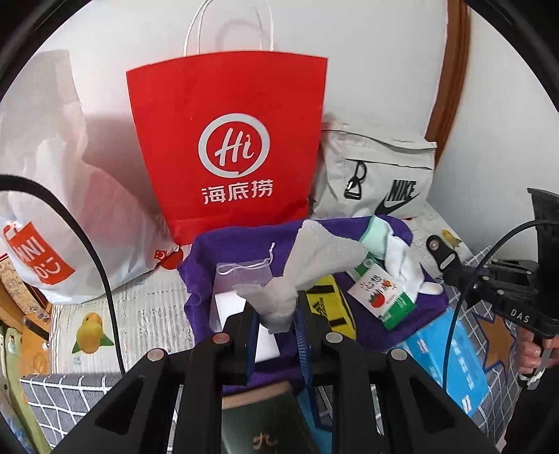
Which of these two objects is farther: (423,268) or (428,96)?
(428,96)

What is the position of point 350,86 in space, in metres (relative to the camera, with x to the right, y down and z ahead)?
(0.156, -0.328, 0.341)

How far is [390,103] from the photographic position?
0.394 m

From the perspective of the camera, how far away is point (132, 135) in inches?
10.69

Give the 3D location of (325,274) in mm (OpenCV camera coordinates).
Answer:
(32, 20, 134)

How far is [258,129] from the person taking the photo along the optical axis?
0.224 m

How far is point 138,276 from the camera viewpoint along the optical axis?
0.279 m

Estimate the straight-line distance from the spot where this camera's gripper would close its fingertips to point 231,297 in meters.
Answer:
0.105

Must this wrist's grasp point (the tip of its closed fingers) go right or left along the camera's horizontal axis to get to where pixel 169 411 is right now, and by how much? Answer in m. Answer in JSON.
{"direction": "left", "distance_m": 0.037}

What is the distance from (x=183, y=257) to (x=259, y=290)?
239mm

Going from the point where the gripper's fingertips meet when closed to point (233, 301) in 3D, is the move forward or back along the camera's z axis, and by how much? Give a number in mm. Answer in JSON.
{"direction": "forward", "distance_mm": 88}

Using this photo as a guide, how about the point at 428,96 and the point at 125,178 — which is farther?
the point at 428,96

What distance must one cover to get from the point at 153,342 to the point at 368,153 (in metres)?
0.422

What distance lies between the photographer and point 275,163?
26.4cm

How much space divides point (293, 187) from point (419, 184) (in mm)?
286

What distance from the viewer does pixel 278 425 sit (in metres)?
0.128

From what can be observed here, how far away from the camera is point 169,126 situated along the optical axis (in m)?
0.190

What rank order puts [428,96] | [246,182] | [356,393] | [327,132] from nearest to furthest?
1. [356,393]
2. [246,182]
3. [327,132]
4. [428,96]

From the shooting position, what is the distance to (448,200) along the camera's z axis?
20.71 inches

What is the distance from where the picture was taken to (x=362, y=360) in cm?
6.4

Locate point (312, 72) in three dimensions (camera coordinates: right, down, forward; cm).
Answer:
(4.3, -19.6, 18.6)

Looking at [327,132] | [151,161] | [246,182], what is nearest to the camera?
[151,161]

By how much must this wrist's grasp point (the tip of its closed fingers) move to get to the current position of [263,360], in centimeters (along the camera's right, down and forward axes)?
(-1.1, 8.1, 5.7)

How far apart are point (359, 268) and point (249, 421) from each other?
256mm

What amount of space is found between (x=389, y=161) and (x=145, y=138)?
0.376 metres

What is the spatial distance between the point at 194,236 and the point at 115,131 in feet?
0.787

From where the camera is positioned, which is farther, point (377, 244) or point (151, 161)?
point (377, 244)
